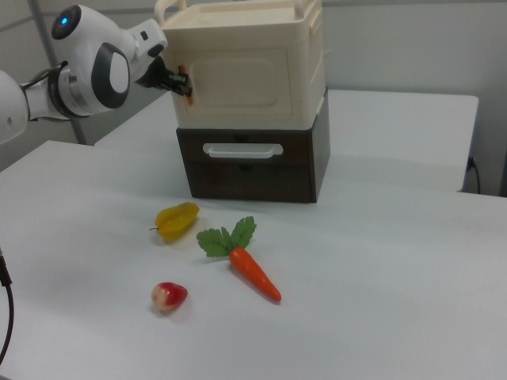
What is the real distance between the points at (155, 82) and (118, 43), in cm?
14.2
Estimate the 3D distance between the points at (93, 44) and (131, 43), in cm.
10.0
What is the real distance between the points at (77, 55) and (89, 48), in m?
0.02
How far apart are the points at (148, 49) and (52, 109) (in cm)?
21.2
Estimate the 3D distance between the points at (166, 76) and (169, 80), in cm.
1.2
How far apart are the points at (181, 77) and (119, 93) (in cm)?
20.7
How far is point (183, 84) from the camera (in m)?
1.03
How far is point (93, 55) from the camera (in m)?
0.83
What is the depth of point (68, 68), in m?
0.86
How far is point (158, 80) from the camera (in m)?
1.01
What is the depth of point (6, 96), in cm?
64.8
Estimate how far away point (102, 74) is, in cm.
82.9
